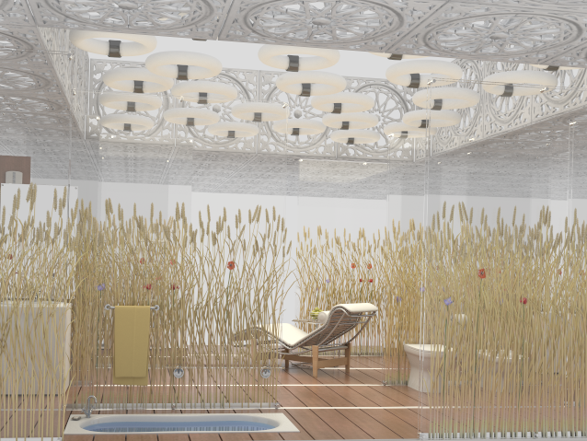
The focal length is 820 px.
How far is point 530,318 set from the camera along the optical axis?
6.00 m

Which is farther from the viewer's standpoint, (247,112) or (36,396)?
(247,112)

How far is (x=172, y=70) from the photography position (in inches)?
311

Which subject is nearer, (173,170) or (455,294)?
(455,294)

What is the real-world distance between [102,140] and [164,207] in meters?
0.74

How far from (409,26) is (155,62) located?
2899mm

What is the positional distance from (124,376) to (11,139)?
2211 millimetres

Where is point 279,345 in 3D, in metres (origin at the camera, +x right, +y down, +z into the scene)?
(-0.12, 1.06, 6.89)

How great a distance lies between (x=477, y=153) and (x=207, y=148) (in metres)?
2.24

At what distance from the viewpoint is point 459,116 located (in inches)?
234

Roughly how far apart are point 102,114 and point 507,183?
325 centimetres

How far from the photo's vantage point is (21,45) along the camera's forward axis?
6056 millimetres

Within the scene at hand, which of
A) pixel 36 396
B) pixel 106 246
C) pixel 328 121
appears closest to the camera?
pixel 36 396

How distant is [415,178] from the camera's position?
8505 millimetres

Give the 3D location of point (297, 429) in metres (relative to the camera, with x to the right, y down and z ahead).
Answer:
(0.03, 1.56, 6.02)

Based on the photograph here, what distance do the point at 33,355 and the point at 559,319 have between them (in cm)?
376

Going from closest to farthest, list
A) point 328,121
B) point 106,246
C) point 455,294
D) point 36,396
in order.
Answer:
1. point 36,396
2. point 455,294
3. point 106,246
4. point 328,121

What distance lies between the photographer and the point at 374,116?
10.2 meters

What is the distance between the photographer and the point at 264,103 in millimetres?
6953

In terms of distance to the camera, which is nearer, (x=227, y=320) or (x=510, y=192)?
(x=510, y=192)

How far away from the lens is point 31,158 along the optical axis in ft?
17.6

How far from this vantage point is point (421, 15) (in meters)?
5.07

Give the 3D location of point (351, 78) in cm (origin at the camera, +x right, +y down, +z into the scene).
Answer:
(88, -213, 1240)
